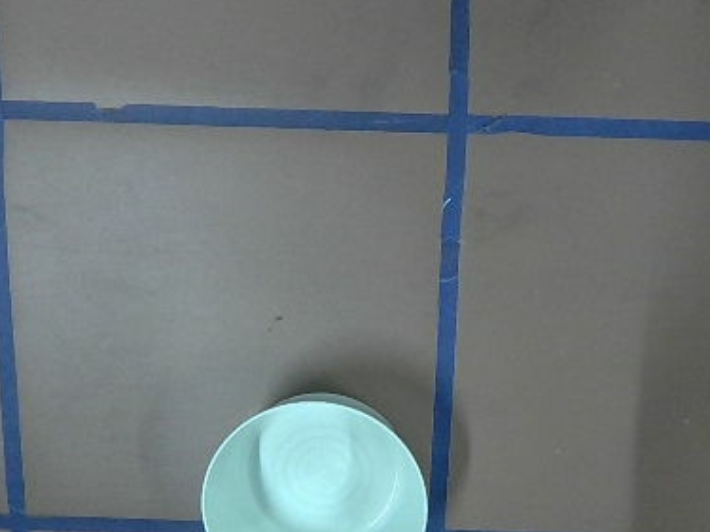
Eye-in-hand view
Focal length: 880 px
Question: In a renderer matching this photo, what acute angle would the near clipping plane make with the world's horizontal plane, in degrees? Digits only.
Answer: 13

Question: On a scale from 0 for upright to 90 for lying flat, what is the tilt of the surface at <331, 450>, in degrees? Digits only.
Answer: 87

